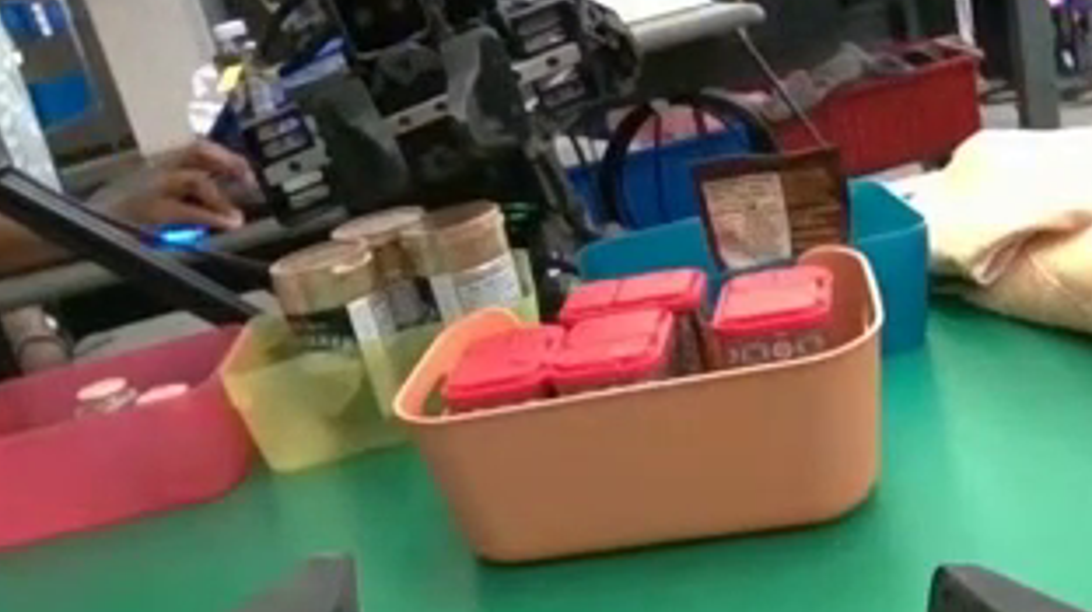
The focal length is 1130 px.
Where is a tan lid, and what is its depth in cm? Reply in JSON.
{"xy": [327, 278], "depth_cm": 61.7}
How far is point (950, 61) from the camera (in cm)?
268.5
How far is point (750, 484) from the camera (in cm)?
44.9
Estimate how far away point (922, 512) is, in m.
0.456
